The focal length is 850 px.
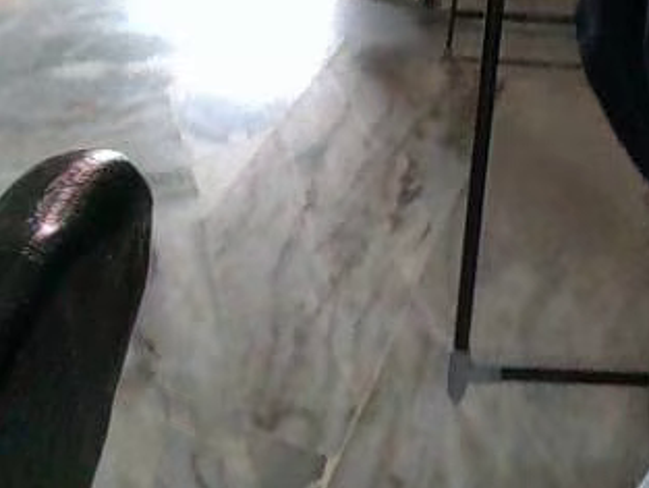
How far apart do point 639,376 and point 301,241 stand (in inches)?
18.21

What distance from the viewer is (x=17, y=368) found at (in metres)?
0.066

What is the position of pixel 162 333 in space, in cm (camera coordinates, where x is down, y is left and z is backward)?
(10.5, 19.2, -105.0)

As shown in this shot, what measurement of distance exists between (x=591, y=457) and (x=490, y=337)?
7.33 inches

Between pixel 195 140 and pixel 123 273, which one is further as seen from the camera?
pixel 195 140

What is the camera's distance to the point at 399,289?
3.648 ft

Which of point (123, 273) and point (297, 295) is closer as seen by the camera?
point (123, 273)

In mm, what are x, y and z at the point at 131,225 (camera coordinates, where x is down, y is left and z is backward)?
(-2, 20, -92)

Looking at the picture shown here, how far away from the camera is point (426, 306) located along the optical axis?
43.09 inches

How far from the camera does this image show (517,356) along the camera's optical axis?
3.429 feet

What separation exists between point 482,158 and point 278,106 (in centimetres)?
55.3

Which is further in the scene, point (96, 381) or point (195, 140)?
point (195, 140)

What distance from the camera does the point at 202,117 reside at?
134.5 centimetres

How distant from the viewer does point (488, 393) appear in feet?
3.308

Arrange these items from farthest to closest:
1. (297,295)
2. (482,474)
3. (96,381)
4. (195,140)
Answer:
(195,140) → (297,295) → (482,474) → (96,381)

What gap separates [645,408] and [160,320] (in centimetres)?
58.8

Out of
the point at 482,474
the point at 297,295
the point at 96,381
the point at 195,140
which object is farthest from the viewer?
the point at 195,140

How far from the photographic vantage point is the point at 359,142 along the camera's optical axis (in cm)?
131.4

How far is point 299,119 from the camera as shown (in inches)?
53.17

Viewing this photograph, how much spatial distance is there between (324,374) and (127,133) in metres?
0.529

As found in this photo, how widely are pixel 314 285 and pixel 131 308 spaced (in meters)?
1.015

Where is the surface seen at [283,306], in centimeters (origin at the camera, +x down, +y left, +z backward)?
(7.6, 5.0, -108.5)

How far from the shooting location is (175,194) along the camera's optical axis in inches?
48.04
